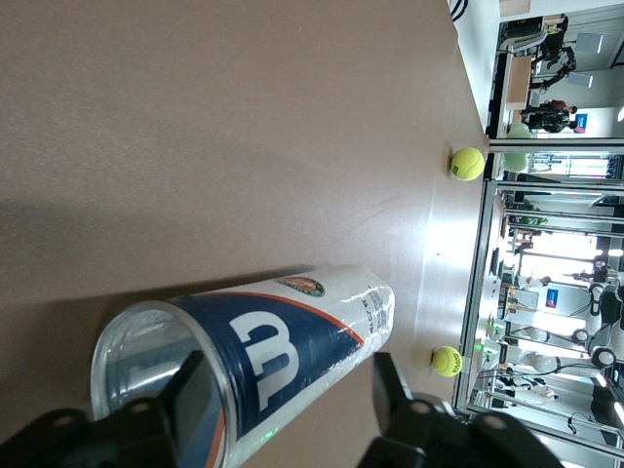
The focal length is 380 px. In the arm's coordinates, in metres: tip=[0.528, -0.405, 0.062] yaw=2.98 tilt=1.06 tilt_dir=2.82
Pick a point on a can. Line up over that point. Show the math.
Can: pixel (278, 340)
Where the gripper would land: (291, 381)
Offset right in the image ≈ 0.001 m
Offset up in the image ≈ 0.017 m
Image right, in the arm's axes = (cos(yaw), sin(yaw)) = (cos(2.98), sin(2.98)) = (-0.987, 0.161)
Image up, in the arm's axes = (-sin(yaw), cos(yaw)) = (-0.161, -0.987)
Move = offset right × image right + offset up × image up = 0.001 × (-0.987, 0.161) + 0.017 × (-0.161, -0.987) = (-0.004, -0.017) m
Target = tip + move = (0.528, -0.405) + (-0.004, -0.017) = (0.524, -0.422) m
Distance to move = √((-0.004)² + (-0.017)²) = 0.017 m
Lined up before moving (within 0.02 m)? 0.017 < 0.02, so yes
